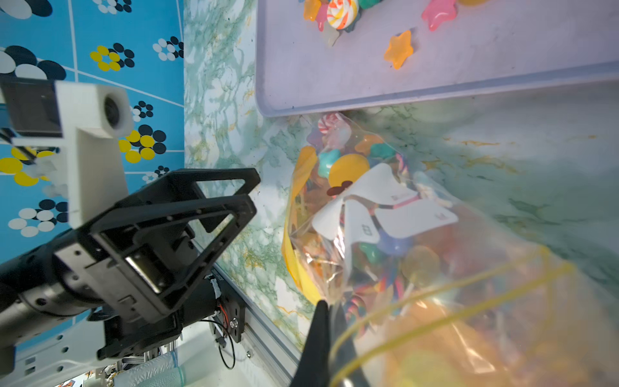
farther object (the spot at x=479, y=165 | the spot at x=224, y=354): spot at x=224, y=354
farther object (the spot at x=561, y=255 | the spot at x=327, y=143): spot at x=327, y=143
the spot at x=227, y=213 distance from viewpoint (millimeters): 150
